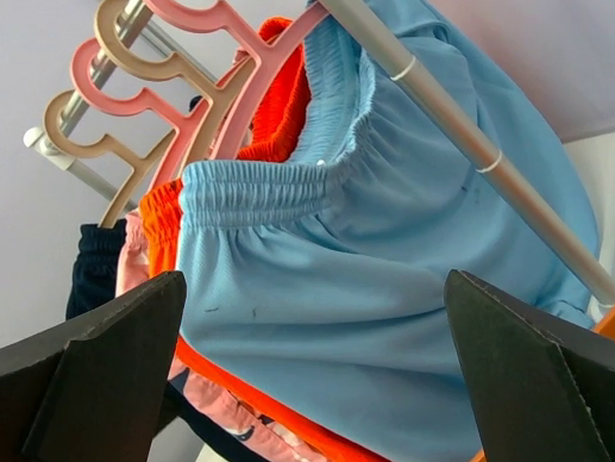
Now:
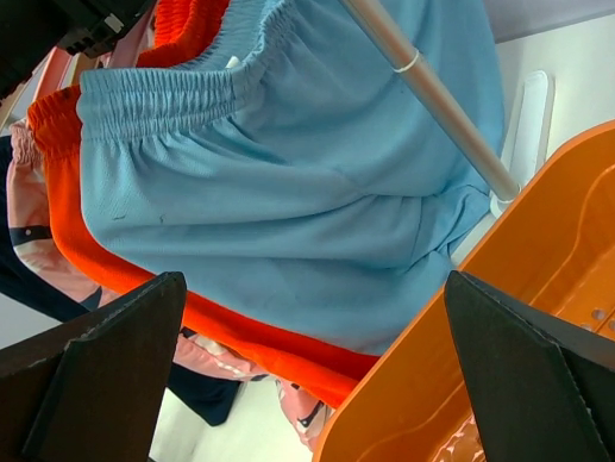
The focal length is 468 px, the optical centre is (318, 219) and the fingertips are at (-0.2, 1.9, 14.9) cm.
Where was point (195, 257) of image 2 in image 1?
[284, 359]
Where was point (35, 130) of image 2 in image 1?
[144, 219]
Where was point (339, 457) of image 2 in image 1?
out of view
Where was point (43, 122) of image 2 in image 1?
[152, 211]
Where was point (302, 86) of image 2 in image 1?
[384, 192]
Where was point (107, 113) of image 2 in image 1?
[210, 201]
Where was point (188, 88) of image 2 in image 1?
[285, 181]
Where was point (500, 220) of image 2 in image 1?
[602, 323]
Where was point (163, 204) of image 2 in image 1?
[256, 297]
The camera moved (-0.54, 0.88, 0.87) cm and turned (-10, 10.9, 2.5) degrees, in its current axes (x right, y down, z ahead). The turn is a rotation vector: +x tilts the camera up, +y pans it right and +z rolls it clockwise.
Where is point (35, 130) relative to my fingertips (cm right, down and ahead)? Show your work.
Match in image 1: (144, 219)
Lens distortion: small, but the point shifts too little to triangulate reliably
Depth ≈ 31.3 cm
Right of the camera ≈ -19.3 cm
Down from the camera ≈ -6.0 cm
Offset = (right, down, depth) - fingertips = (-19.3, -6.0, 31.3) - (-0.2, 1.9, 14.9) = (-19.1, -7.9, 16.4) cm
If I closed now, would that point be between the fingertips? no
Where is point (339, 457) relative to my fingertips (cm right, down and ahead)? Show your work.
Match in image 1: out of view, so can't triangulate
Depth ≈ 35.6 cm
Right of the camera ≈ 1.6 cm
Down from the camera ≈ 18.3 cm
Offset = (right, down, depth) - fingertips = (1.6, 18.3, 35.6) - (-0.2, 1.9, 14.9) = (1.8, 16.4, 20.7) cm
If I closed now, would that point be between the fingertips? no
